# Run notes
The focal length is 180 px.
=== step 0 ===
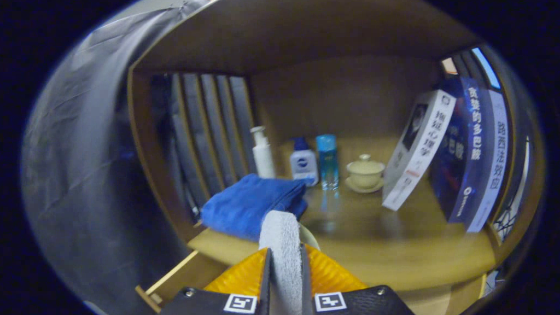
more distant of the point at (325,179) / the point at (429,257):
The point at (325,179).
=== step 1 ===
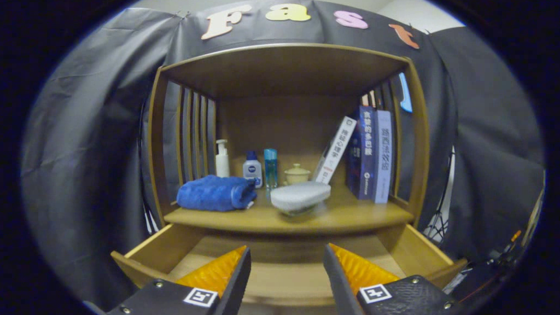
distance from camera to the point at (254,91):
570 millimetres.
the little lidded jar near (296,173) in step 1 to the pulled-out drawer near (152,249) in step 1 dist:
440 millimetres.
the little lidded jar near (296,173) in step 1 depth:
526 millimetres.
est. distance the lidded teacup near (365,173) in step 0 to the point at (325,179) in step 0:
98 millimetres.
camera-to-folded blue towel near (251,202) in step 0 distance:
277 millimetres.
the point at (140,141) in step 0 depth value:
220 millimetres.
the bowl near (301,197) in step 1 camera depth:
296 millimetres.
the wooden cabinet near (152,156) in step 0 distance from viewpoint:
238 millimetres.
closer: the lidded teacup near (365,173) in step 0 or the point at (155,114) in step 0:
The lidded teacup near (365,173) in step 0.
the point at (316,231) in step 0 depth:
261 millimetres.
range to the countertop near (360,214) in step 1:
319 millimetres.
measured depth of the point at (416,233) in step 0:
187 millimetres.
